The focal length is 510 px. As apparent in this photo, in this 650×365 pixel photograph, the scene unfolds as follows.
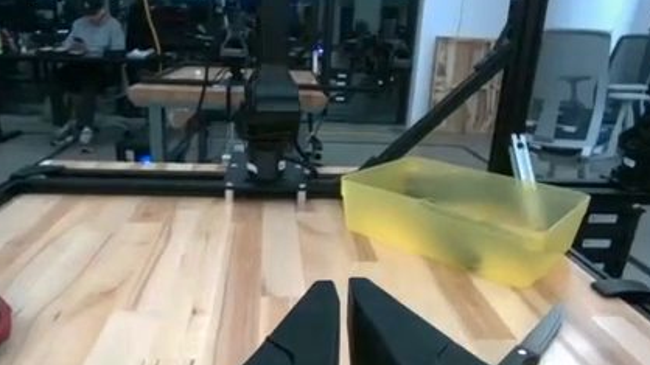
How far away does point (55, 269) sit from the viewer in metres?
0.508

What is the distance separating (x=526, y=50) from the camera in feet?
2.434

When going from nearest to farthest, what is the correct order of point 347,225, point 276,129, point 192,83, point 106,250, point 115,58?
point 106,250 → point 347,225 → point 276,129 → point 192,83 → point 115,58

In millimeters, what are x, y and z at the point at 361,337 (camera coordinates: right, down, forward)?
(6, 27, 87)

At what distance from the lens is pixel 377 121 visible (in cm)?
510.9

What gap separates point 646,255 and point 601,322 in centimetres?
281.0

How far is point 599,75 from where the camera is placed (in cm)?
291.1

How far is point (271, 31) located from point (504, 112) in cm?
36.4

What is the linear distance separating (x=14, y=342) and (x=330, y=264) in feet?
1.023

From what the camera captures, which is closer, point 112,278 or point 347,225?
point 112,278

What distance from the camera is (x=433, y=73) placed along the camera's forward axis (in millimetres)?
5058

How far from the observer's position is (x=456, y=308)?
481 mm

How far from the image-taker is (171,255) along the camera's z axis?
0.558m

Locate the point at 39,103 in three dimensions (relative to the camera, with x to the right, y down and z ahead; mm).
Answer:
(-2514, -698, 4349)

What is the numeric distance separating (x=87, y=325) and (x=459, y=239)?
0.384 m

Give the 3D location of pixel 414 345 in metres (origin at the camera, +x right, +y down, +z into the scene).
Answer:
(0.013, 0.024, 0.073)

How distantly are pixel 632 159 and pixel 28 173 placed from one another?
96.2 cm

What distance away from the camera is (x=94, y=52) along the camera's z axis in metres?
3.882

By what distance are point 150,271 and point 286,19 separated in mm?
391

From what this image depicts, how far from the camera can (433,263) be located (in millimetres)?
574

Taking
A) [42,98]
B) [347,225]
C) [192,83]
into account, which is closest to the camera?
[347,225]

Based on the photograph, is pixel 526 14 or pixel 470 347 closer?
pixel 470 347
